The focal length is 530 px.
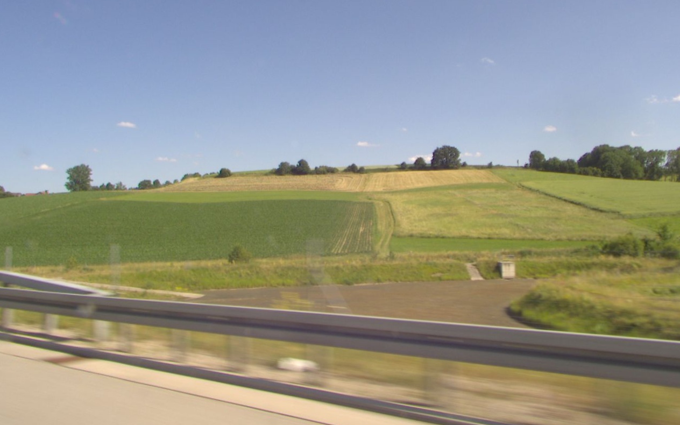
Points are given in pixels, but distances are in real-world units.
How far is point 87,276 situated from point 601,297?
219ft

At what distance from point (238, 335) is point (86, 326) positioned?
404 cm

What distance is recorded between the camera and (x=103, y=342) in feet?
24.0

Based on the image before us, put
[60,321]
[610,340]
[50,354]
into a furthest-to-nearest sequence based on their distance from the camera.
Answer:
[610,340], [60,321], [50,354]

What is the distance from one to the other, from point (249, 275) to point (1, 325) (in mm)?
71684

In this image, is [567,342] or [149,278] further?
[149,278]

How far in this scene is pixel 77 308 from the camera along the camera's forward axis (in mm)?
7181

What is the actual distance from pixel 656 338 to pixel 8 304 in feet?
117

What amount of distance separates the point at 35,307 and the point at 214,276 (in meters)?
72.9

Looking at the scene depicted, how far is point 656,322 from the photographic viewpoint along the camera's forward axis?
114ft

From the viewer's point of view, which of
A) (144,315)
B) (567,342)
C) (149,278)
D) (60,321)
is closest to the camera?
(144,315)

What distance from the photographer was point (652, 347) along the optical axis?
32.2 m

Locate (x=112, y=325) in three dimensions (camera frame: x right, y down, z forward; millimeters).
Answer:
(-3548, 1703, 8285)

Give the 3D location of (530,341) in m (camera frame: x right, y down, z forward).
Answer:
(14.52, 9.46, 39.54)

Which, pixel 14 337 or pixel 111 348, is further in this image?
pixel 14 337

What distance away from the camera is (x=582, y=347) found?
3754 cm

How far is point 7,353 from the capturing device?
692cm

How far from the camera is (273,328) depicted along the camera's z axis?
5.37 m

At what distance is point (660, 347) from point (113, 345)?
3390cm

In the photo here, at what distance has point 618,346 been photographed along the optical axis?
34.8 metres

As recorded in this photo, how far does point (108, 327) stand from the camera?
8.15 metres

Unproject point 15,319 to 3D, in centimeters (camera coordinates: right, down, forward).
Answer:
(-570, 182, 936)
